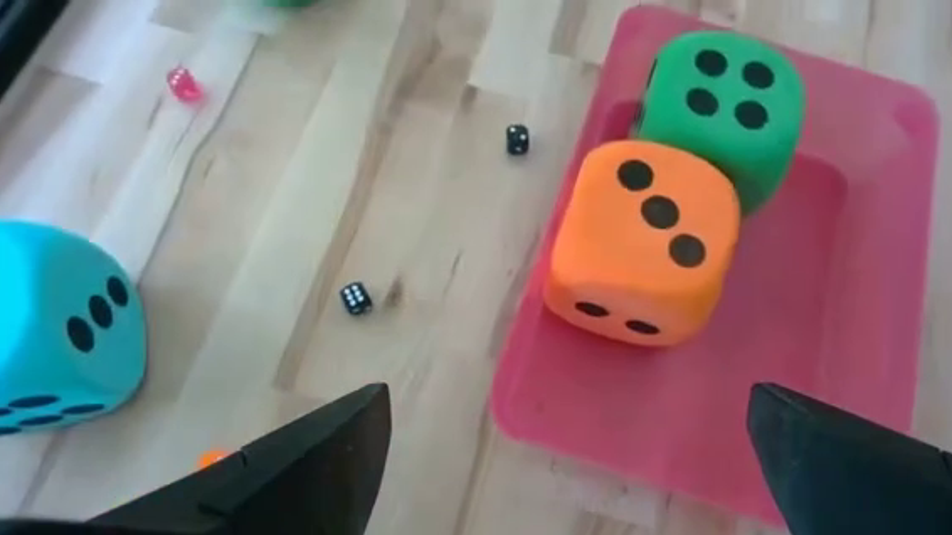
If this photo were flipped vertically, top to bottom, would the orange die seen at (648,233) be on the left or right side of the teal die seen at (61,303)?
right

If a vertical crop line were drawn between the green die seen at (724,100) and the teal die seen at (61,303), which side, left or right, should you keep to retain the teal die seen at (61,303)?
left

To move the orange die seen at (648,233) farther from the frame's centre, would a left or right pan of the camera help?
left

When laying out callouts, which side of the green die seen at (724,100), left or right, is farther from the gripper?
right

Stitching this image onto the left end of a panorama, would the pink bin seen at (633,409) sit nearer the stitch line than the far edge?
yes

